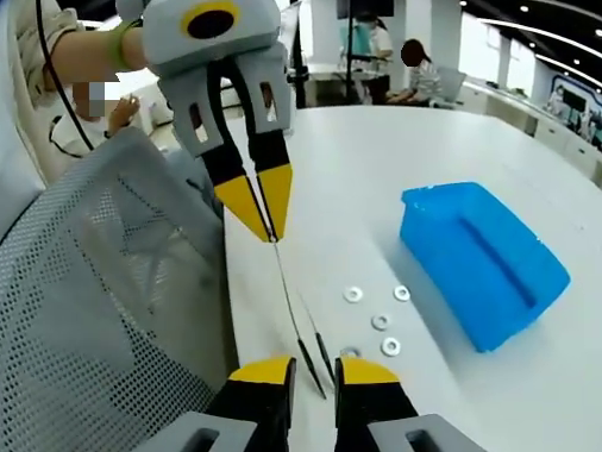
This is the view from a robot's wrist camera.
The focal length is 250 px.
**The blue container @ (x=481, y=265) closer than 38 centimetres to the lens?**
yes

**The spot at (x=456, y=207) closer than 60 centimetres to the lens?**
yes

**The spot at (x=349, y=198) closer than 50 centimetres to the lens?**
yes

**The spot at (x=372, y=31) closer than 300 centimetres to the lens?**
yes

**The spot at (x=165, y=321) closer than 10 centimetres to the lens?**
no

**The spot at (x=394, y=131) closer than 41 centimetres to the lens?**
no

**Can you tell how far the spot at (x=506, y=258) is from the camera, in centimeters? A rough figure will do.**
21 centimetres.

